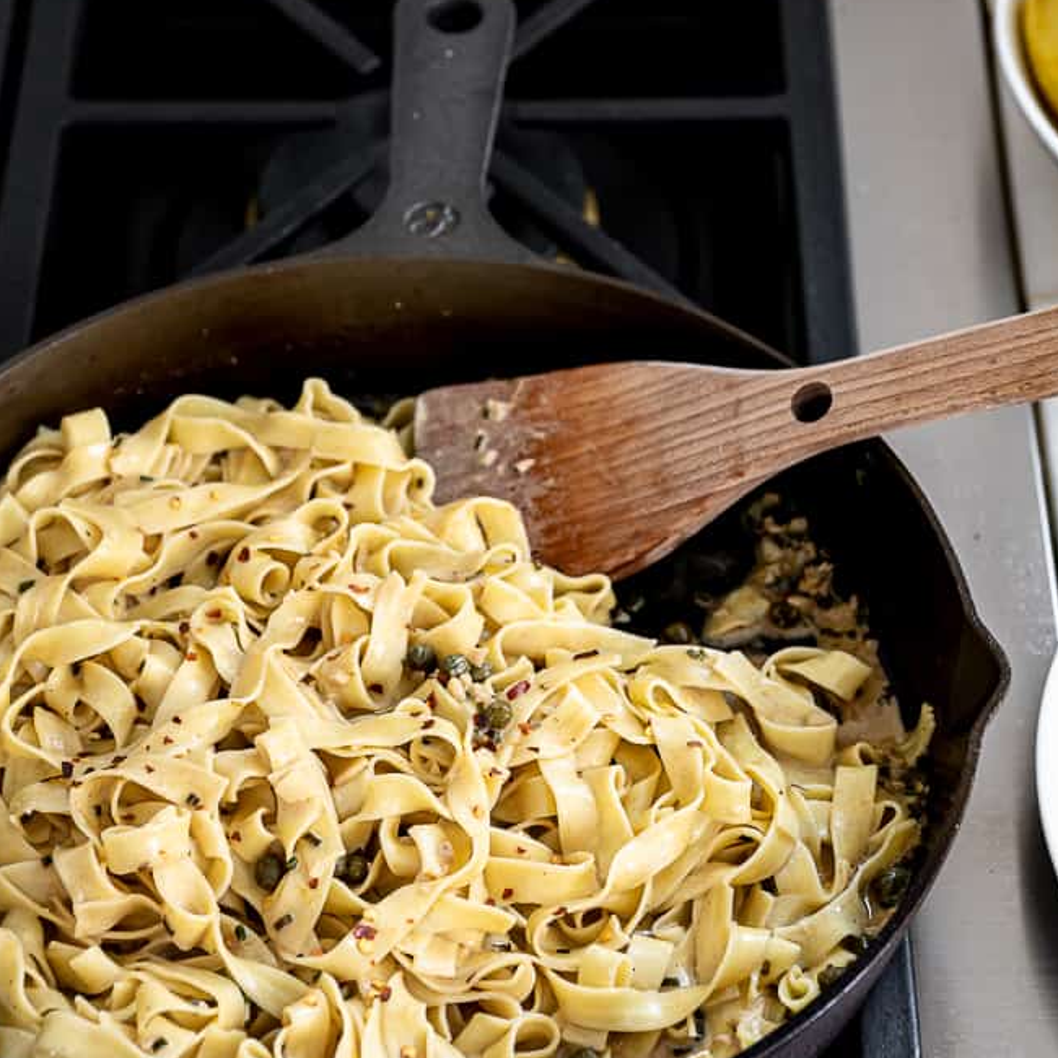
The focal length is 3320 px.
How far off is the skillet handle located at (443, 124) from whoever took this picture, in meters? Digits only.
1.014
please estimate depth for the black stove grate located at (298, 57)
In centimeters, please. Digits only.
116.1
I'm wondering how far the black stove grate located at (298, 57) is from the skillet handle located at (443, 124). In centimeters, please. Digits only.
16.3
